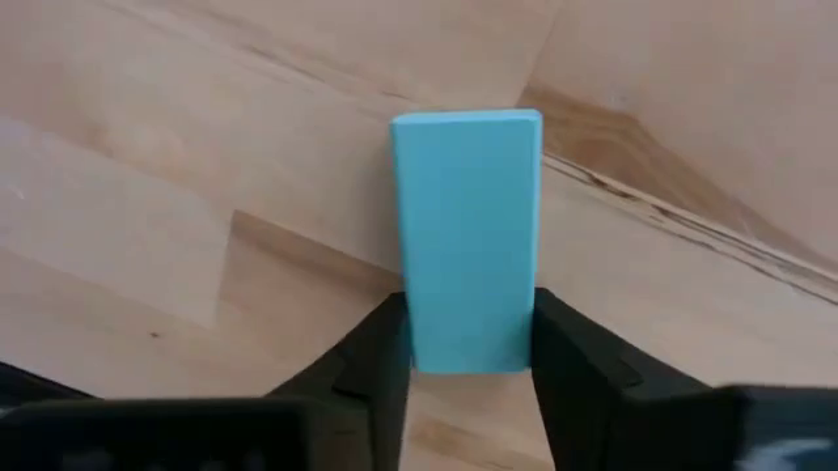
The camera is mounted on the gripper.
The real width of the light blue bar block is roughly 28 millimeters.
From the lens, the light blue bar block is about 81 millimeters away.
